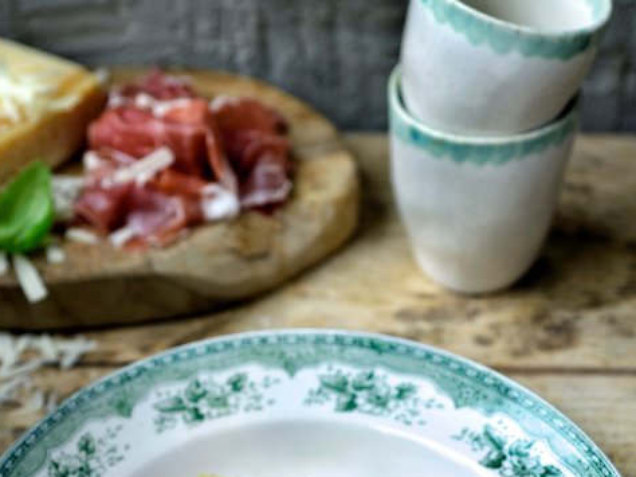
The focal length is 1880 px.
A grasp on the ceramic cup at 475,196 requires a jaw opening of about 78 mm.
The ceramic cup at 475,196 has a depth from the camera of 807 mm.
